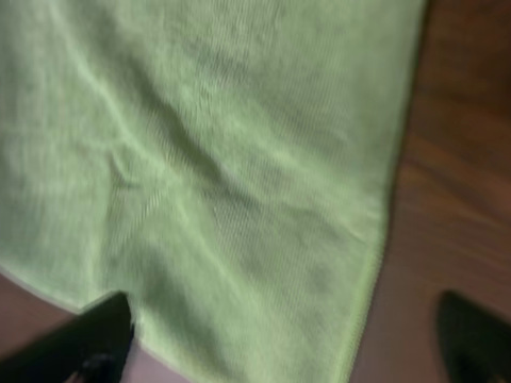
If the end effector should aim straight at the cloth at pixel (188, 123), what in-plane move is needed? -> Left: 2.2 in / up: 0.8 in.
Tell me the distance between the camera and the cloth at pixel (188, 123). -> 8.4 in.
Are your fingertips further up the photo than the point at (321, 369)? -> Yes.
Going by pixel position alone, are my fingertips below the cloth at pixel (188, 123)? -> Yes.
